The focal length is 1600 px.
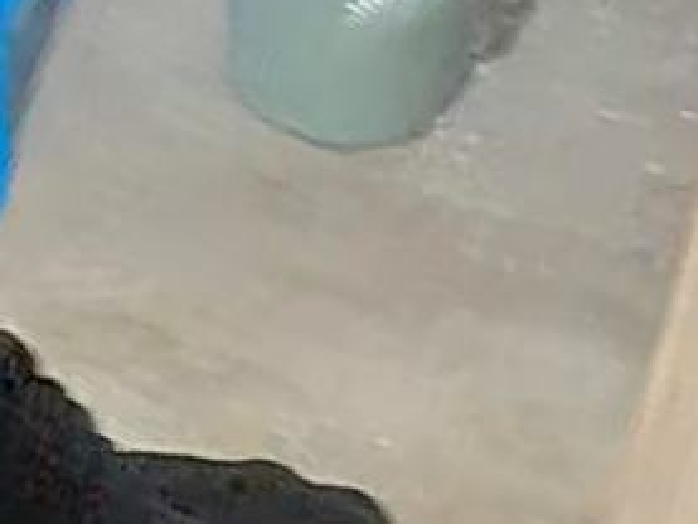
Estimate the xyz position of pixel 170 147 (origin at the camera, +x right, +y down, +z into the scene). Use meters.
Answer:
(-0.154, -0.099, 1.363)

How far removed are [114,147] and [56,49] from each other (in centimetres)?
12.3

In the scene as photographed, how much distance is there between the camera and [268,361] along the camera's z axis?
121.9 cm

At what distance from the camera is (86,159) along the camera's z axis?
1369mm

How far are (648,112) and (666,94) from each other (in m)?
0.02

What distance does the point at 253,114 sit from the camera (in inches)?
52.70

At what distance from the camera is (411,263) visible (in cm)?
122.9

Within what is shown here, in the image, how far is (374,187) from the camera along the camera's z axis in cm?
126.7

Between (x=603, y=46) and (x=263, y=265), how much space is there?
38.1 centimetres

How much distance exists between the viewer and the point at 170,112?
1.38 meters

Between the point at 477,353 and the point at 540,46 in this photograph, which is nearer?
the point at 477,353

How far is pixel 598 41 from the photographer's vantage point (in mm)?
1419

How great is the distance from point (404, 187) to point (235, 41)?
8.22 inches

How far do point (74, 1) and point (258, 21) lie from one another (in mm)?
224

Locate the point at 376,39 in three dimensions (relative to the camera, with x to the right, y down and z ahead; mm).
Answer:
(22, -178, 1267)

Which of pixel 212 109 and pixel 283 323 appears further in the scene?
pixel 212 109

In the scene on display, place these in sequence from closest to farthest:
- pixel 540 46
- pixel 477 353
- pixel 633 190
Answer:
pixel 477 353, pixel 633 190, pixel 540 46

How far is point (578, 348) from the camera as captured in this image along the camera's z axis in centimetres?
117.3

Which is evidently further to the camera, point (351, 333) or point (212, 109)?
point (212, 109)

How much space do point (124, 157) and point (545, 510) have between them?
1.642 feet

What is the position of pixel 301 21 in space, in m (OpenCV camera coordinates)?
(-0.039, -0.193, 1.267)

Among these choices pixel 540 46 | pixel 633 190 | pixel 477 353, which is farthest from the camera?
pixel 540 46

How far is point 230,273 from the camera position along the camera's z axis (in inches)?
50.43
